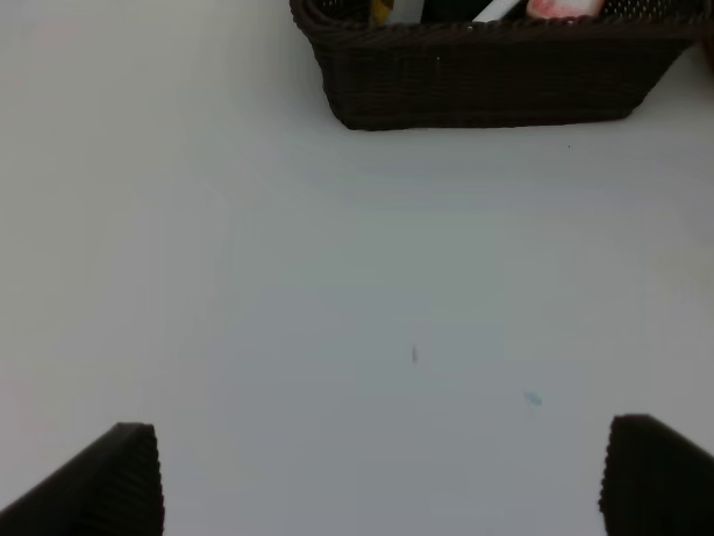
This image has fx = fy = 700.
Question: Next, the distance between the spot at pixel column 382, row 187 and the spot at pixel column 442, row 329. Report lengths in mm. Just the number.
Answer: 121

Question: Next, the distance between the spot at pixel column 490, row 497 and the spot at pixel column 405, row 119. Report lengths in mm. Just the number.
Answer: 270

Question: Next, the distance between the spot at pixel column 605, row 97 and the spot at pixel column 412, row 400. Report lengths in mm. Just the number.
Answer: 255

Question: How far does the camera sit from the spot at pixel column 490, row 497 in mm? Just the number.
Answer: 361

Question: What's the camera depth reading for the spot at pixel column 605, row 97 in mm? Just the number.
Answer: 487

